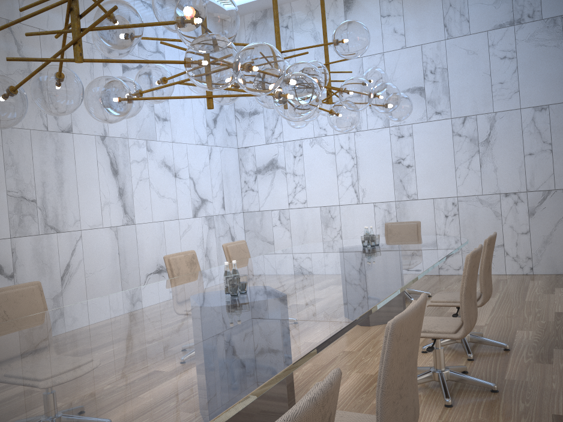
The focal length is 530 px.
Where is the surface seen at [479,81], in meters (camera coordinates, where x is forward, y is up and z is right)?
(8.26, 2.01, 3.06)

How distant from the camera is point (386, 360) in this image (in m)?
1.83

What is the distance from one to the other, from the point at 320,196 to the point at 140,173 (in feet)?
10.8

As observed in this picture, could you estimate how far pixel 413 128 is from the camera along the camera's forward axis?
8.77 meters

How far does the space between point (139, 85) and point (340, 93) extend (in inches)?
64.8

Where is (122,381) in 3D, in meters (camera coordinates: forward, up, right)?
(1.87, -0.60, -0.56)

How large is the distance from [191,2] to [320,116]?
293 inches

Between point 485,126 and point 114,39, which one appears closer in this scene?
point 114,39

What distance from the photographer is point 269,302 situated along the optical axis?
3.12m

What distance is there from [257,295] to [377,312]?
272cm

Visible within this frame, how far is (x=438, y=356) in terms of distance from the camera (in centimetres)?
380

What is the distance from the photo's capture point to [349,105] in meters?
4.33

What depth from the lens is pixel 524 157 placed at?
8052 millimetres

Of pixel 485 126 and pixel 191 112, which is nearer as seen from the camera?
pixel 485 126

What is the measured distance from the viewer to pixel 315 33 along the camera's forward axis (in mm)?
9458

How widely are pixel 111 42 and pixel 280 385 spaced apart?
2291 millimetres

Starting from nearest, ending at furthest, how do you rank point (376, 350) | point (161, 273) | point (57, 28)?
point (376, 350) < point (57, 28) < point (161, 273)

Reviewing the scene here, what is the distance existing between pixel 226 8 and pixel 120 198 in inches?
223

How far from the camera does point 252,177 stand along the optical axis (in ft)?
33.5

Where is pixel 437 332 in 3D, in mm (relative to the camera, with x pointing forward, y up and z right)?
(3631, -828, 1055)

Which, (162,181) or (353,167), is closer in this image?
(162,181)

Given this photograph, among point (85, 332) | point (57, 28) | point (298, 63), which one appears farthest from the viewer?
point (57, 28)

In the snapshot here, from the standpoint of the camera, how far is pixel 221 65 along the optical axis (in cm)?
258
